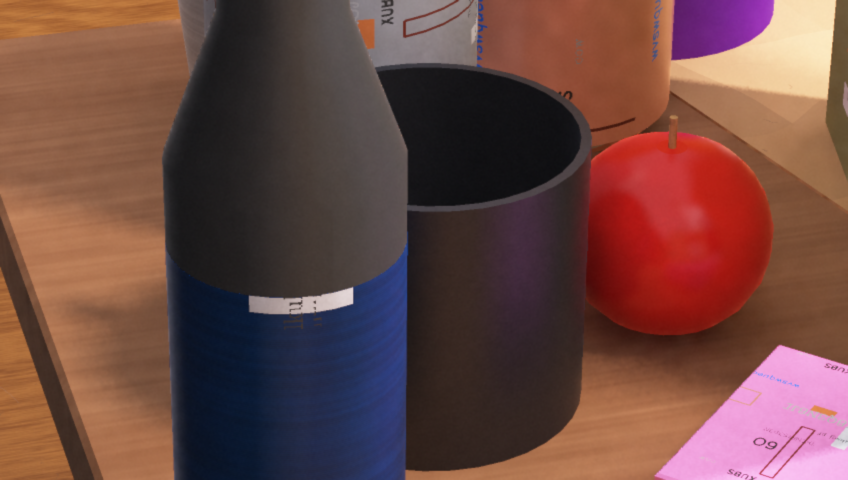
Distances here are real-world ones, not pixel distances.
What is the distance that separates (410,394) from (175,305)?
4.94 inches

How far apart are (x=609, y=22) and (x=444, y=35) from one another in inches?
3.40

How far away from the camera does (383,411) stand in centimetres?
73.8

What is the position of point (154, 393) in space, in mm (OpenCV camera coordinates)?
(-80, 46, 883)

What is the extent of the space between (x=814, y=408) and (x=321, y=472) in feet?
0.54

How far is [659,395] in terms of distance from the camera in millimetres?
885

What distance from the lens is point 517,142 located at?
88.6 cm

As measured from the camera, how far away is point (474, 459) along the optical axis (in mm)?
849

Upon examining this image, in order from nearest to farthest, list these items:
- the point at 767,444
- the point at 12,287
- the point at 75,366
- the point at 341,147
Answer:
the point at 341,147, the point at 767,444, the point at 75,366, the point at 12,287

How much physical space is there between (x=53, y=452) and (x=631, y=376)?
29.45 inches

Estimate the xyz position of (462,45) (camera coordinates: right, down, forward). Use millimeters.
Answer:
(12, -62, 935)

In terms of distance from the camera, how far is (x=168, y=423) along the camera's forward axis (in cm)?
86.9

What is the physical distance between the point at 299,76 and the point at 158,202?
302 millimetres

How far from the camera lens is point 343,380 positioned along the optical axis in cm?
72.4

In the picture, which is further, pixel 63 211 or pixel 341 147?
pixel 63 211

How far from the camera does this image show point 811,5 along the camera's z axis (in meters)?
1.12

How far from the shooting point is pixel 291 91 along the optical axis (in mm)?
691

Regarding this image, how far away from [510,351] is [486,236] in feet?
0.13

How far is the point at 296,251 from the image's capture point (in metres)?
0.70

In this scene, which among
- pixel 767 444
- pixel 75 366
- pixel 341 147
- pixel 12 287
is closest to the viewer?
pixel 341 147

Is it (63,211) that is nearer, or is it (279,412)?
(279,412)

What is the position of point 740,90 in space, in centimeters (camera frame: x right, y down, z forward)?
(11.3, -5.4, 105.9)
